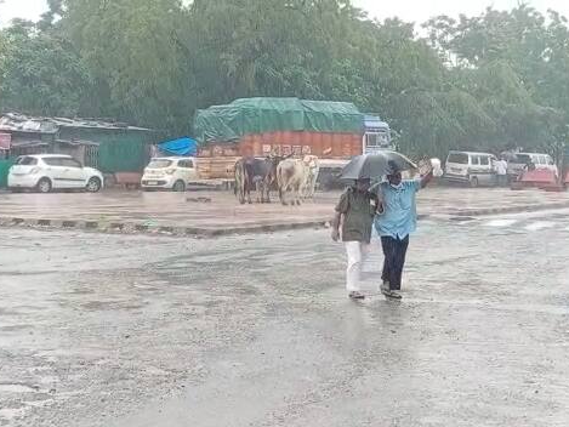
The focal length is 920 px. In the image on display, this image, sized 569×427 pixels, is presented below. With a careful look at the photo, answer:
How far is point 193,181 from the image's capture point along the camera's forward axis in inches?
1429

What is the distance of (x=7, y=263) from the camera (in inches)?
516

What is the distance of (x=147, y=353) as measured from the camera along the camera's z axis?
7316mm

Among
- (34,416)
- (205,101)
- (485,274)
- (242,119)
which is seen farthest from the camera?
(205,101)

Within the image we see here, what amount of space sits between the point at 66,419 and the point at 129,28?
113 ft

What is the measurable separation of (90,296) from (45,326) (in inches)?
72.4

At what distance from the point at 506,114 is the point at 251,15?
746 inches

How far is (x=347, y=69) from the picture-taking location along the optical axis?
45.6m

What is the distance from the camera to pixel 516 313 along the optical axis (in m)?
9.52

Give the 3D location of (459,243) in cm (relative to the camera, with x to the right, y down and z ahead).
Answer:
(323, 55, 1698)

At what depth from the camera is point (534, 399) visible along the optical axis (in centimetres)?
598

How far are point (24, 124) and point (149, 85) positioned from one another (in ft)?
19.1

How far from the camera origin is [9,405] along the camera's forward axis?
5712 millimetres

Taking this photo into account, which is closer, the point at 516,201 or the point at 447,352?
the point at 447,352

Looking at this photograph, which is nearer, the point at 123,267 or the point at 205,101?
the point at 123,267

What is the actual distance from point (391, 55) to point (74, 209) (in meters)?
26.5

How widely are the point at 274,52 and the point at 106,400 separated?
35937 mm

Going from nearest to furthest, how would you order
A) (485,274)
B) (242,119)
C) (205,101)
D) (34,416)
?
(34,416)
(485,274)
(242,119)
(205,101)

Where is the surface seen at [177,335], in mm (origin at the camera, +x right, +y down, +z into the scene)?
(-937, 1070, 8096)

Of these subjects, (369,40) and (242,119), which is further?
(369,40)

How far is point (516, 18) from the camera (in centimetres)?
6902

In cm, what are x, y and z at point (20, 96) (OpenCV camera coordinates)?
(-1179, -522, 4118)

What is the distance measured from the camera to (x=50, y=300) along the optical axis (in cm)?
993
